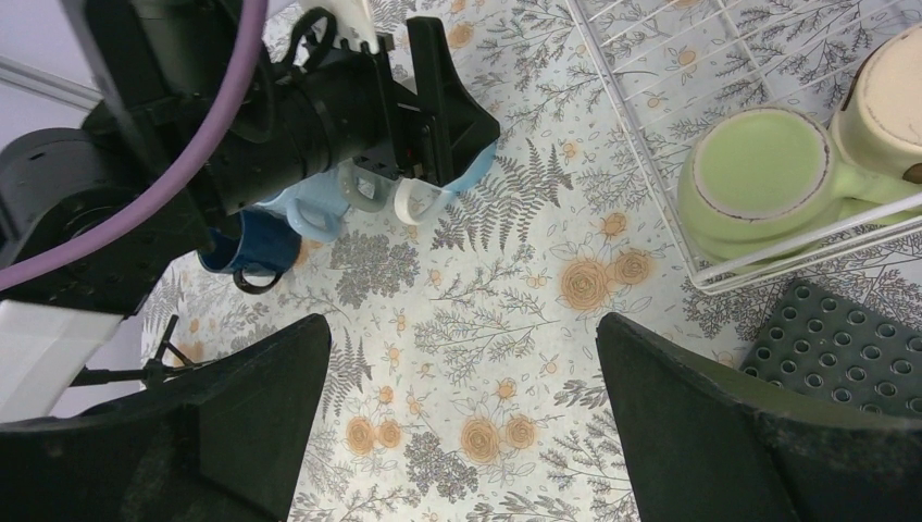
[request] Do you disagree or agree: the gripper isn't to the left of the green mug at 761,174 in the wrist camera image.
Options: agree | disagree
[reply] disagree
[request] Which side, left or right, should the arm veer to deliberately nudge the cream mug at 887,97?
Options: left | right
[reply] right
[request] Where would you grab the cream mug at 887,97, its right or left side, to pull it in toward the middle of the image?
Options: left | right
[reply] left
